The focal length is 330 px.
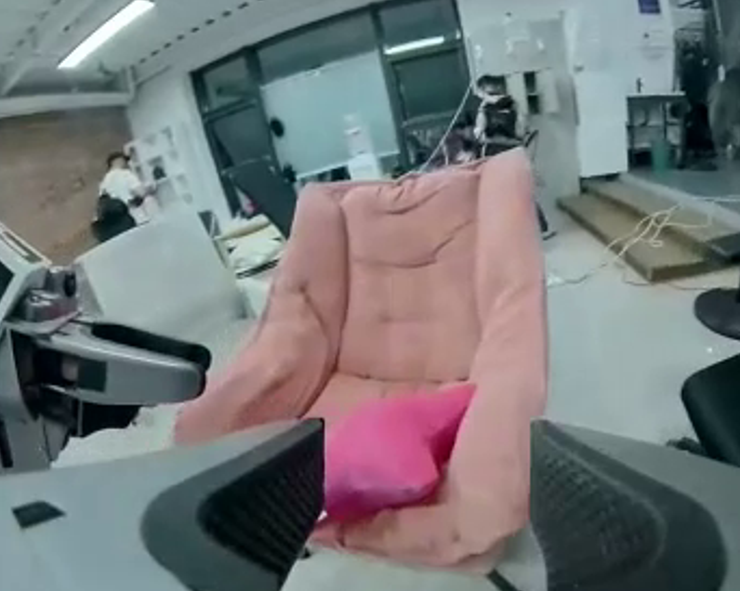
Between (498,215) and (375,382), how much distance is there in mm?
470

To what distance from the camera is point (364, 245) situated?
83.6cm

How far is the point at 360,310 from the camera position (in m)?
0.835

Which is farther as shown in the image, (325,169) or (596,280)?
(325,169)

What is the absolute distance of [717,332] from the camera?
907 mm

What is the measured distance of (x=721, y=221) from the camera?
4.184 feet

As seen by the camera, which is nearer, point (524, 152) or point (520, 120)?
point (524, 152)

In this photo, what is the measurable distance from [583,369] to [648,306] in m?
0.579

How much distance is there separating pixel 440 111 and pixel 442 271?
3341 millimetres

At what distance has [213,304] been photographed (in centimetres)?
119.8

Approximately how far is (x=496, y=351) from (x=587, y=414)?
713 millimetres

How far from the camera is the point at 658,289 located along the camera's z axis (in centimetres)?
129.5

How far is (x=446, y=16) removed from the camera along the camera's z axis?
9.221 feet

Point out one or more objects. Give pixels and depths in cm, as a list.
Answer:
- pillow (394, 449): 42.8 cm

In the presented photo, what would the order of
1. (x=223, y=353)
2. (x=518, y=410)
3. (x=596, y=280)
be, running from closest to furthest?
(x=518, y=410) → (x=223, y=353) → (x=596, y=280)

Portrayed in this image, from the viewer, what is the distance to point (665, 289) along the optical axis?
126.8 centimetres

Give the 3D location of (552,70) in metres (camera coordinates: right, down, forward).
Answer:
(1.603, -2.054, 2.280)

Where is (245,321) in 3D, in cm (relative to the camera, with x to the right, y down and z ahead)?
(-46.7, 9.9, 122.4)
